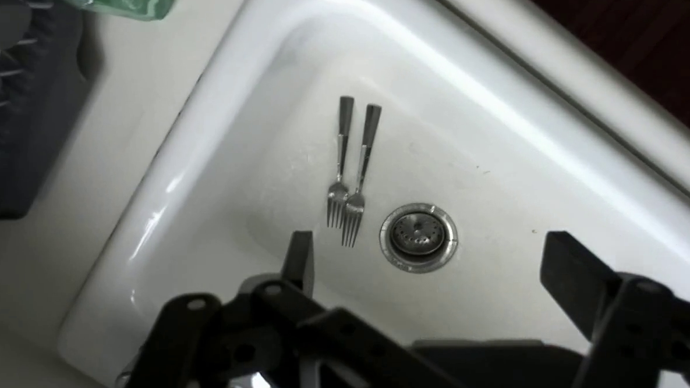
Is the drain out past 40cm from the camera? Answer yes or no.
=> Yes.
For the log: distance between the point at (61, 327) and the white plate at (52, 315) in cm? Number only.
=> White plate not found.
